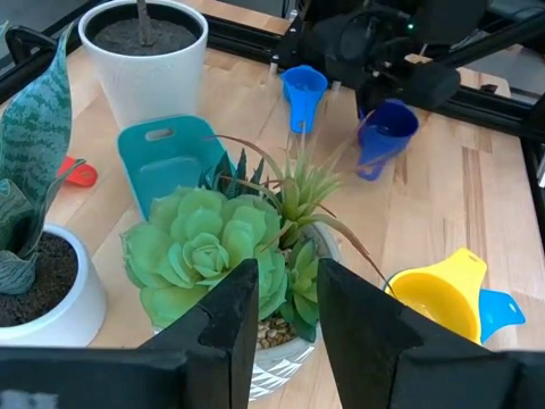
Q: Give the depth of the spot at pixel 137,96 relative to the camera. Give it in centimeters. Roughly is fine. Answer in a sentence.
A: The range from the camera to the spot at pixel 137,96 is 39 cm.
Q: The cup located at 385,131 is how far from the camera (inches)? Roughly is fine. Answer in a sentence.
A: From the lens, the cup located at 385,131 is about 19 in away.
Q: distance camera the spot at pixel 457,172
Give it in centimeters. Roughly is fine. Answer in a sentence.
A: The estimated depth of the spot at pixel 457,172 from the camera is 53 cm.
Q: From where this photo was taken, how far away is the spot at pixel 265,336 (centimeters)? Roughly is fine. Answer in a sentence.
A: The distance from the camera to the spot at pixel 265,336 is 22 cm.
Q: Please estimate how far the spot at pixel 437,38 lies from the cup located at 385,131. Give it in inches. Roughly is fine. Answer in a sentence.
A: The actual distance between the spot at pixel 437,38 and the cup located at 385,131 is close to 6 in.
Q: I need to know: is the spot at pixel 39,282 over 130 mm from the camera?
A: yes
